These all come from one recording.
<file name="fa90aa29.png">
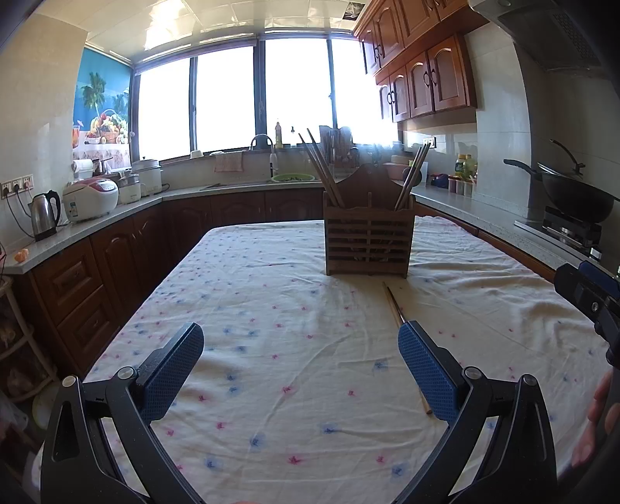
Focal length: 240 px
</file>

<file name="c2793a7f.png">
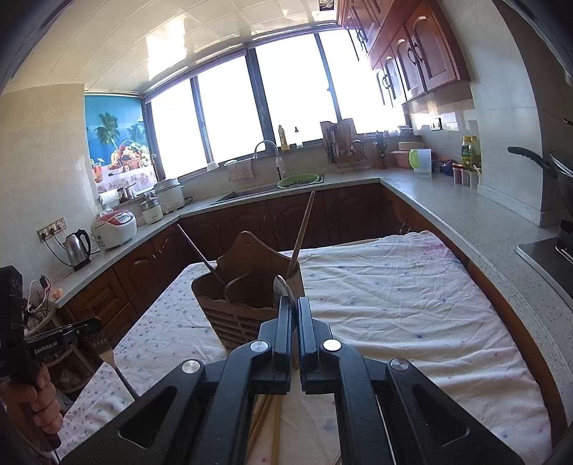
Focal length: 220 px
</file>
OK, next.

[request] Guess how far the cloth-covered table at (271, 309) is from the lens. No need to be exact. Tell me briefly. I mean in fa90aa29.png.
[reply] Roughly 31 cm.
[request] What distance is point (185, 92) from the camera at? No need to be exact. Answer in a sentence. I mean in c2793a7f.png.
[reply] I'd say 175 cm.
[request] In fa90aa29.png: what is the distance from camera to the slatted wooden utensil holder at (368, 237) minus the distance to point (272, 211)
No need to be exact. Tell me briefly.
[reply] Roughly -112 cm.
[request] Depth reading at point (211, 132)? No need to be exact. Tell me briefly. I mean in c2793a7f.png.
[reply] 195 cm, roughly.
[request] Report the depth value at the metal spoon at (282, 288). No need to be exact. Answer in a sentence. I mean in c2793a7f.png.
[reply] It's roughly 13 cm from the lens.
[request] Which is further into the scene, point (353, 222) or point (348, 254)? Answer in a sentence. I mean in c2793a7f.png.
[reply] I'd go with point (353, 222).
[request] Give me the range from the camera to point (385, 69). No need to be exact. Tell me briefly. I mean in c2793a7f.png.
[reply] About 110 cm.
